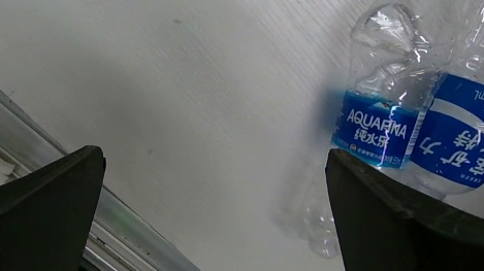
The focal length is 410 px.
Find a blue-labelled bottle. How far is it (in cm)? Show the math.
Location: (404, 37)
Opposite edges: (350, 36), (438, 71)
Size in the image = sqrt((438 - 350)**2 + (71 - 36)**2) = 95 px
Actual size ~ 7.1 cm
Distance = focal length * actual size / size in the image = 410 * 7.1 / 95 = 30.6 cm
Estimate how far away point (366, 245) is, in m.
0.11
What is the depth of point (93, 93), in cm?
31.1
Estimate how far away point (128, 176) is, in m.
0.33
